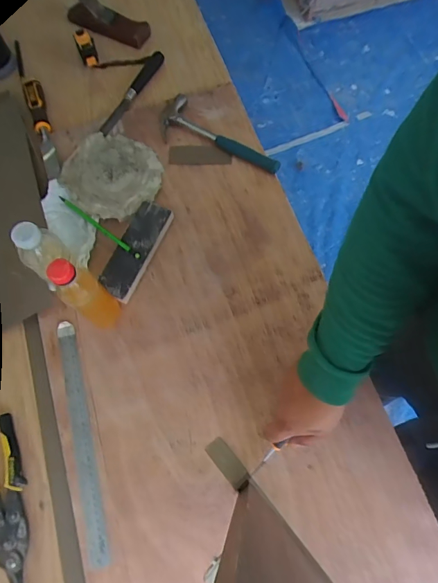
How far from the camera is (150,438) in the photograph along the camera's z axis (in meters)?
0.572

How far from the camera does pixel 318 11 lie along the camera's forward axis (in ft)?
6.044

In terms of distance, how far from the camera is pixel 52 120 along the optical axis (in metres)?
0.817

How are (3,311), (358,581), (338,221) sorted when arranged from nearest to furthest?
(358,581) → (3,311) → (338,221)

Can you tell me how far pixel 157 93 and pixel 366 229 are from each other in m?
0.662

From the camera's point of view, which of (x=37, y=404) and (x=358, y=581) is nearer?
(x=358, y=581)

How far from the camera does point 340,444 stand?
21.99 inches

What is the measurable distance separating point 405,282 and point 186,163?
50.8cm

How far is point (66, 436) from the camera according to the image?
1.901ft

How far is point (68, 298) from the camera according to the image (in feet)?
1.686

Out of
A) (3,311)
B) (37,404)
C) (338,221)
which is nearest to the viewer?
(37,404)

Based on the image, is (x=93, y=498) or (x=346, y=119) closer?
(x=93, y=498)

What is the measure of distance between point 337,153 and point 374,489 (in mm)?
1314

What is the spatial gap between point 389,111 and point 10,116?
140.7 cm

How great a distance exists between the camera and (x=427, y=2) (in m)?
1.781

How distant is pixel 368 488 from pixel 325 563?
0.360 ft

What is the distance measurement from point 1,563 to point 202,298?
0.444 metres

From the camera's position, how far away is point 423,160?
275mm

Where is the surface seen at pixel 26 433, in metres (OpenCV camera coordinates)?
(-0.286, 0.211, 0.587)

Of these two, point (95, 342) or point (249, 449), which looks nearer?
point (249, 449)

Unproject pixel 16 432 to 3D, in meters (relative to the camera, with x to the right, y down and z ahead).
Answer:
(-0.300, 0.209, 0.587)

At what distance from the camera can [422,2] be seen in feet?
5.951

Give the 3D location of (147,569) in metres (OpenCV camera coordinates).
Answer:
(-0.093, 0.362, 0.515)
